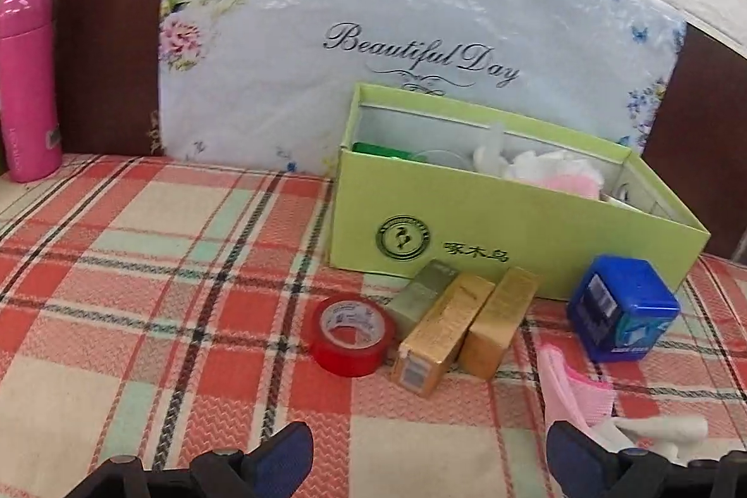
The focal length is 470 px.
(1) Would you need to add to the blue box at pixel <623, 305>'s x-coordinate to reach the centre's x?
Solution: no
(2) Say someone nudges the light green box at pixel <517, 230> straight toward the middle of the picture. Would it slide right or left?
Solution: left
